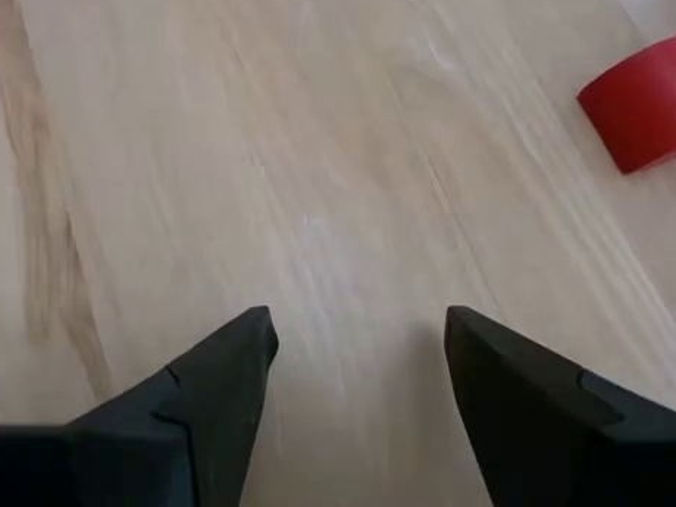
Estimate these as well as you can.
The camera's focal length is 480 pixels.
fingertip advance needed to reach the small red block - 3.8 centimeters
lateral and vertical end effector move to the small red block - right by 8.5 centimeters, up by 4.7 centimeters
